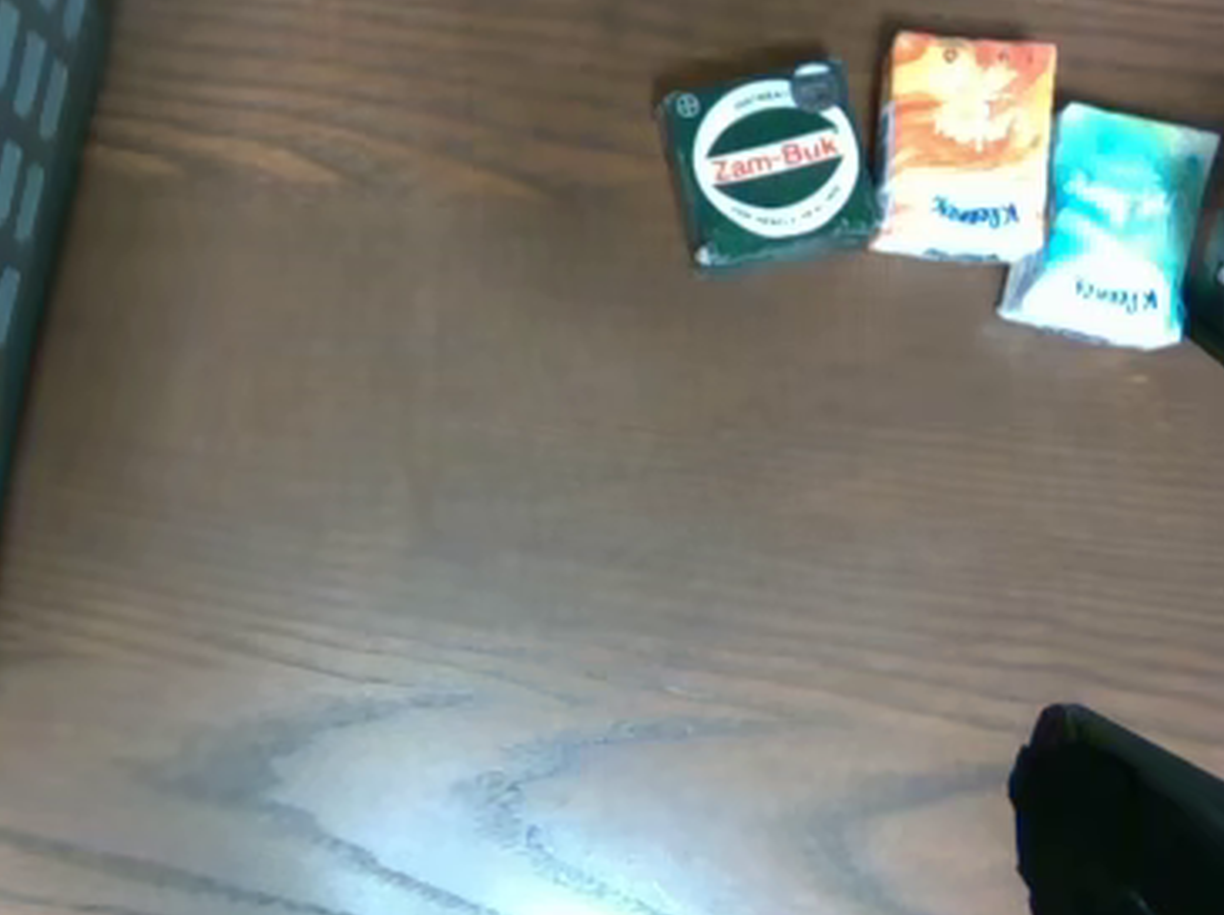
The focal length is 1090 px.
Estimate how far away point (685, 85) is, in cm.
40.1
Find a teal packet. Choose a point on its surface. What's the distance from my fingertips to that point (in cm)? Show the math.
Where the fingertips would meet: pixel (471, 769), depth ≈ 9.5 cm
Teal packet: pixel (1094, 293), depth ≈ 35.9 cm
Forward = object depth − fingertip depth = 35.9 − 9.5 = 26.4 cm
Right of the fingertips ≈ 20.4 cm
Down from the fingertips ≈ -6.4 cm
Total distance = √(forward² + right² + down²) = √(26.4² + 20.4² + (-6.4)²) = 34.0 cm
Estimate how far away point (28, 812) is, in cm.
38.5
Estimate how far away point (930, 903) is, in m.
0.362
